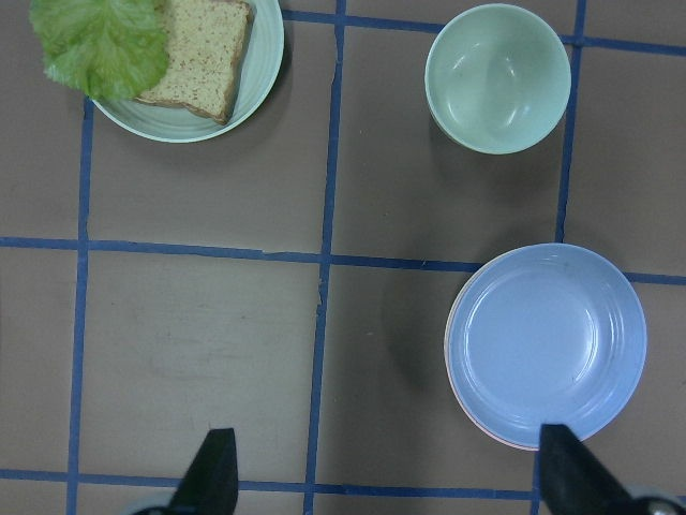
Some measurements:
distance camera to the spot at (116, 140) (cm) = 49
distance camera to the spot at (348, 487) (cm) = 52
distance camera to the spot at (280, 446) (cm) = 52
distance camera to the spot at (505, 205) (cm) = 52
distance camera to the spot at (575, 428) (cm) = 50
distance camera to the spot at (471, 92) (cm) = 51
